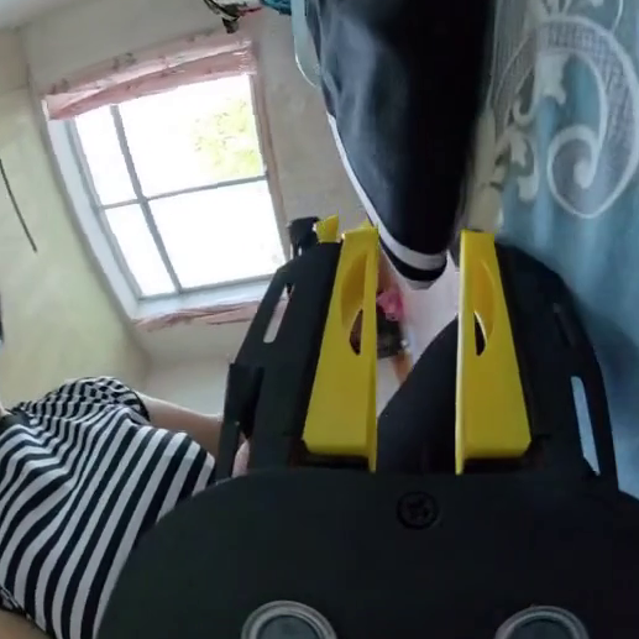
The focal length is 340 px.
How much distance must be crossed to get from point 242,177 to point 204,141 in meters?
0.528

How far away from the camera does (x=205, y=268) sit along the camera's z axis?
421.3 cm

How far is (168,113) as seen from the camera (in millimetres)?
2785

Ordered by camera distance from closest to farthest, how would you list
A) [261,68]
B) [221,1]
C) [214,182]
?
1. [221,1]
2. [261,68]
3. [214,182]

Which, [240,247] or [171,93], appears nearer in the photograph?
[171,93]

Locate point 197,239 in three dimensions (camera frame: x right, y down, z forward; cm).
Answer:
(-143.7, -85.2, 389.9)

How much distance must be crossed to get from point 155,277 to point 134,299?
18.02 inches

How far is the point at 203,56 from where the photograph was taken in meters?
2.235

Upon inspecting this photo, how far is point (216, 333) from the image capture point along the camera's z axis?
445.2 cm

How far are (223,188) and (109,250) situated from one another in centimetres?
167.9

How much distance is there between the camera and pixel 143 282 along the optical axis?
171.24 inches

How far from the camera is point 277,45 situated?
222.0 cm

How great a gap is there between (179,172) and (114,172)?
2.556ft

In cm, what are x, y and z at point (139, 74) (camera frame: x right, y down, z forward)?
(-168.2, -187.6, 232.2)

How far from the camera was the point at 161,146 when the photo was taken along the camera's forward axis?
120.04 inches

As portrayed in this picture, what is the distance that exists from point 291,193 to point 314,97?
1.013 m

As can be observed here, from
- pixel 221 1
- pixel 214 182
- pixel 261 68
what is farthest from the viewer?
pixel 214 182

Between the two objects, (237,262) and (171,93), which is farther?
(237,262)

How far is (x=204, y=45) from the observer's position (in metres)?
2.165

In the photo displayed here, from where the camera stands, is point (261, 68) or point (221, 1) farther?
point (261, 68)

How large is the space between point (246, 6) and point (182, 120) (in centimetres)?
136.0

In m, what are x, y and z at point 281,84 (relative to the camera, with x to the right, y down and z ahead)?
(-0.427, -1.882, 2.473)

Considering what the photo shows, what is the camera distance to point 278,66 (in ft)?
7.711
